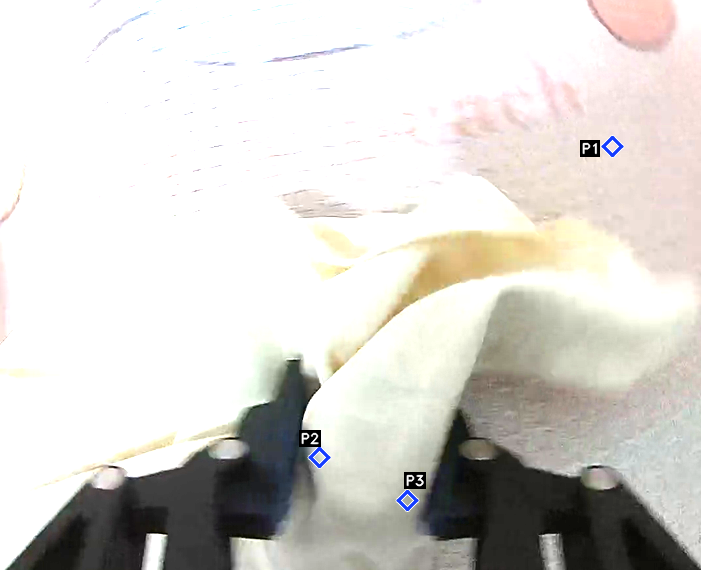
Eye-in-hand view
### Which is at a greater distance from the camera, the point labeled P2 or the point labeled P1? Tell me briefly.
The point labeled P1 is further away.

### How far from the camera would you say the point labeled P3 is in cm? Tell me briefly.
Estimated at 7.8 centimeters.

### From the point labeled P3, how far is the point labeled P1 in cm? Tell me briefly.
15.8 centimeters or so.

